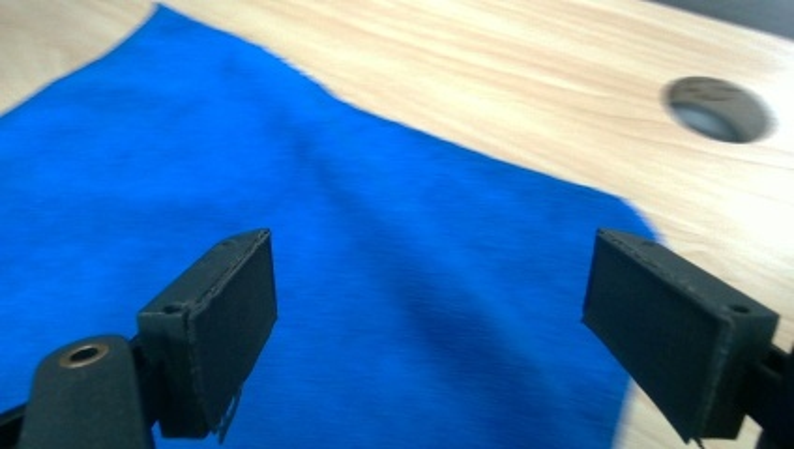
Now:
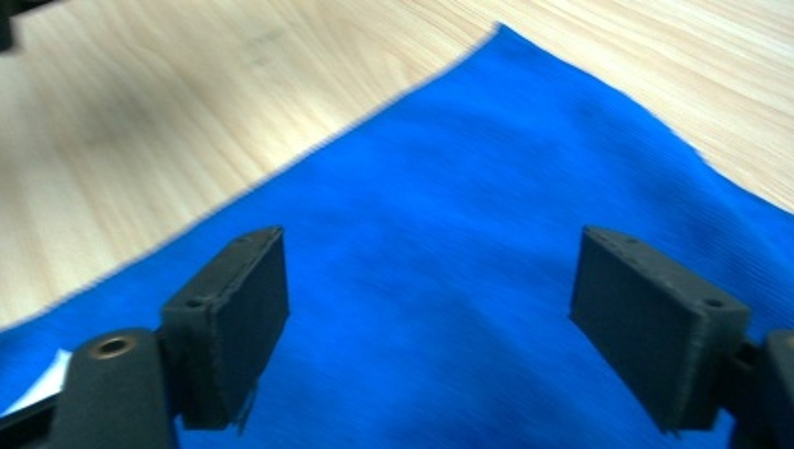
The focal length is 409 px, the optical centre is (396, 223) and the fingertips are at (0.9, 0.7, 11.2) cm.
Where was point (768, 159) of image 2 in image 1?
[388, 83]
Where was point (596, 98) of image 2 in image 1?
[242, 56]
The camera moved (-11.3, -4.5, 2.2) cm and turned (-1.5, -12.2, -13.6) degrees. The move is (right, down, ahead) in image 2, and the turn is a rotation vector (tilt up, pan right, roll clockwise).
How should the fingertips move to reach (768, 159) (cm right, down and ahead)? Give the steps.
Match in image 1: (388, 83)
Lens distortion: small
With the camera's turn undone = (388, 83) rotated by (1.5, 12.2, 13.6) degrees = (512, 80)
Shift in x = 512 - 768 = -256 px
Pixels from centre = 512 - 396 = 116 px
Depth = (focal length * move right - pixels from centre * move ahead) / shift = (409 * (-11.3) - 116 * 2.2) / (-256) = (-4621.7 - 255.2) / (-256) = -4876.9 / (-256) = 19.1 cm
Right of the camera ≈ 17.6 cm
Down from the camera ≈ -3.0 cm
From the fingertips = (right, down, depth) - fingertips = (17.6, -3.0, 19.1) - (0.9, 0.7, 11.2) = (16.7, -3.7, 7.9) cm
Between the fingers? no
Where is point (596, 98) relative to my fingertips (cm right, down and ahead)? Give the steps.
Match in image 1: (242, 56)
Lens distortion: small
With the camera's turn undone = (242, 56) rotated by (1.5, 12.2, 13.6) degrees = (376, 31)
Shift in x = 376 - 596 = -220 px
Pixels from centre = 376 - 396 = -20 px
Depth = (focal length * move right - pixels from centre * move ahead) / shift = (409 * (-11.3) - (-20) * 2.2) / (-220) = (-4621.7 - (-44)) / (-220) = -4577.7 / (-220) = 20.8 cm
Right of the camera ≈ 10.3 cm
Down from the camera ≈ -6.5 cm
From the fingertips = (right, down, depth) - fingertips = (10.3, -6.5, 20.8) - (0.9, 0.7, 11.2) = (9.4, -7.2, 9.6) cm
Between the fingers? no
